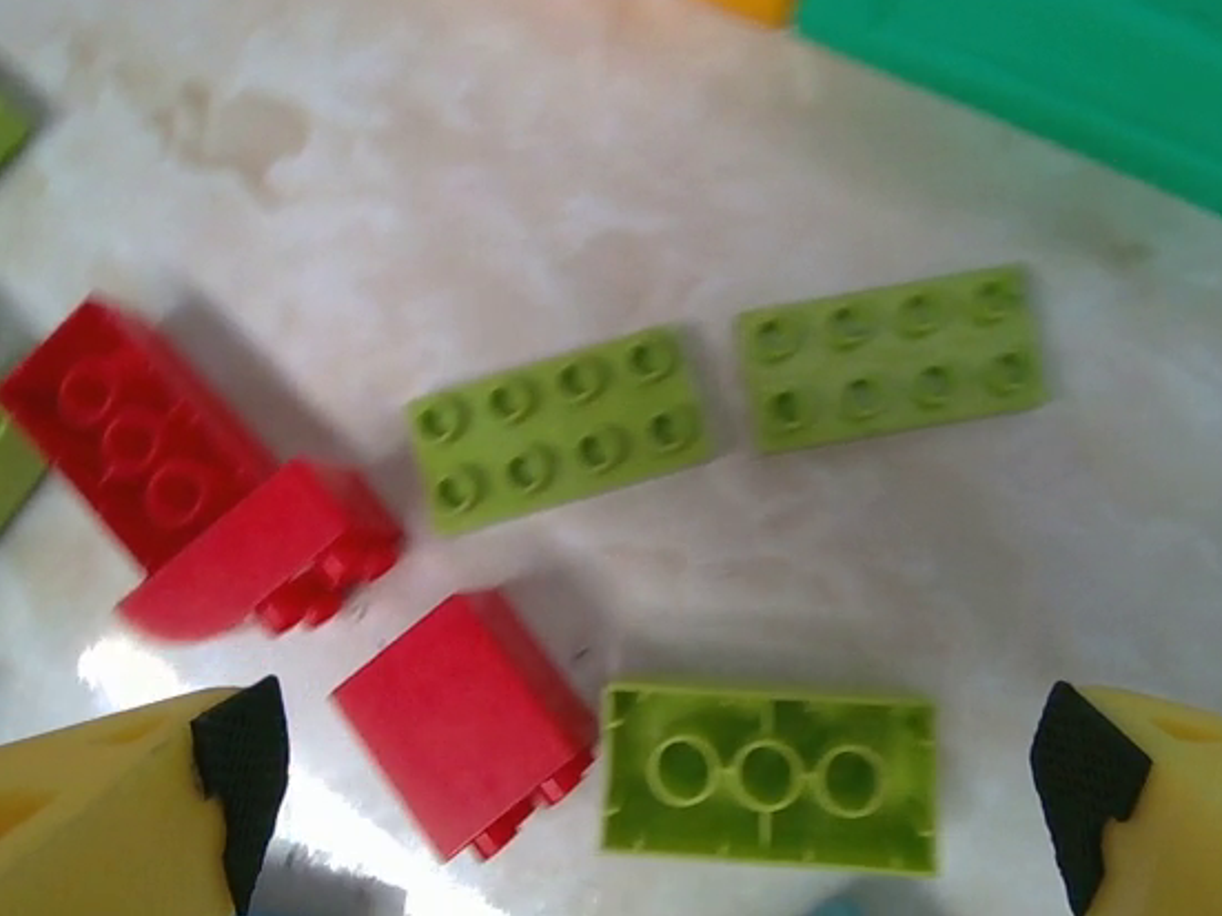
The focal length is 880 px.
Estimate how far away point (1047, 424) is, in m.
0.194
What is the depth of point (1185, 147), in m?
0.168
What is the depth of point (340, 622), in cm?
19.9
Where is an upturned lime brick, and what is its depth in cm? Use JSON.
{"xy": [768, 775], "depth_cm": 17.0}
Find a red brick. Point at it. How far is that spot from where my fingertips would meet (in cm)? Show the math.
Where the fingertips would meet: at (658, 731), depth ≈ 9.3 cm
Red brick: at (469, 715), depth ≈ 16.4 cm
Ahead = object depth - fingertip depth = 16.4 - 9.3 = 7.1 cm
Right of the fingertips ≈ -3.5 cm
Down from the fingertips ≈ 2.4 cm
Total distance = √(ahead² + right² + down²) = √(7.1² + (-3.5)² + 2.4²) = 8.3 cm
